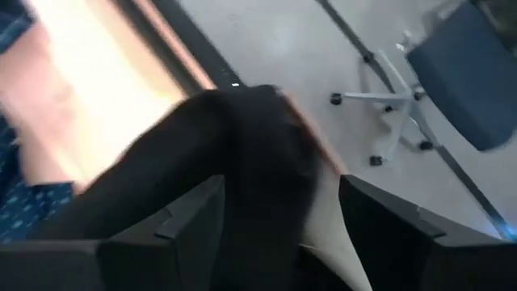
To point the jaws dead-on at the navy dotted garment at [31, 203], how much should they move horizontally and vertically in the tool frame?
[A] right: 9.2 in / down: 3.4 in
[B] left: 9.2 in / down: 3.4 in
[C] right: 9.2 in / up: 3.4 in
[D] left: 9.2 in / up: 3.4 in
[B] left: 9.2 in / down: 3.4 in

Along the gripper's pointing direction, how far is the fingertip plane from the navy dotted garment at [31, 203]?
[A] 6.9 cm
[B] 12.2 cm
[B] 12.2 cm

